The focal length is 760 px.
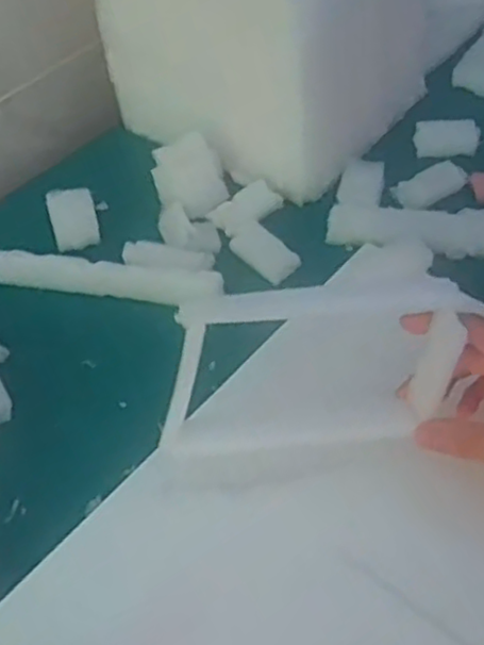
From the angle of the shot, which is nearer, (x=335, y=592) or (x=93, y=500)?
(x=335, y=592)

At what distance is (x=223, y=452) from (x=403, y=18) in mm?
398

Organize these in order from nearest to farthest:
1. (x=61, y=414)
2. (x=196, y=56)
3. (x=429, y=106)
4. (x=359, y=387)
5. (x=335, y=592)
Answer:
(x=335, y=592)
(x=359, y=387)
(x=61, y=414)
(x=196, y=56)
(x=429, y=106)

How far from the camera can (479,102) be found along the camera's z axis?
0.701m

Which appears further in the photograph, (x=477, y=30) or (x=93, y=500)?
(x=477, y=30)

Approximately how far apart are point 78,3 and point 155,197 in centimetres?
20.1

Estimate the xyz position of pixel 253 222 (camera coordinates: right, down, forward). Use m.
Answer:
(0.010, -0.079, 0.598)

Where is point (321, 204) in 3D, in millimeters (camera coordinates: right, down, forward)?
(66, -97, 616)

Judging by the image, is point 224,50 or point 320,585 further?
point 224,50

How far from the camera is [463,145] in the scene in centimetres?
64.6

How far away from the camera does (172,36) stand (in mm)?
589

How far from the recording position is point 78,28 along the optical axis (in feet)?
2.266

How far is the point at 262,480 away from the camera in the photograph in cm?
44.9

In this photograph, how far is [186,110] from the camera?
0.633m

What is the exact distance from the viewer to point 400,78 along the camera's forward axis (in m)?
0.650

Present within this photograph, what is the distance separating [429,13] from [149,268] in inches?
13.78

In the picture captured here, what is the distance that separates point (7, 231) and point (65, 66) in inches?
7.24

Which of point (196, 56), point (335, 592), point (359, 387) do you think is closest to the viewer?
point (335, 592)

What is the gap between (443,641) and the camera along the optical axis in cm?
39.9

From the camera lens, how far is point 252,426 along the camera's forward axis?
46.7 centimetres

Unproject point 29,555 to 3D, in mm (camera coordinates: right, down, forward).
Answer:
(-120, 132, 456)

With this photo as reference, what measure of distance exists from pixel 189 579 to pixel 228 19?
38.0 cm

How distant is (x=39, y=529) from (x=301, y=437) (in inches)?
6.38
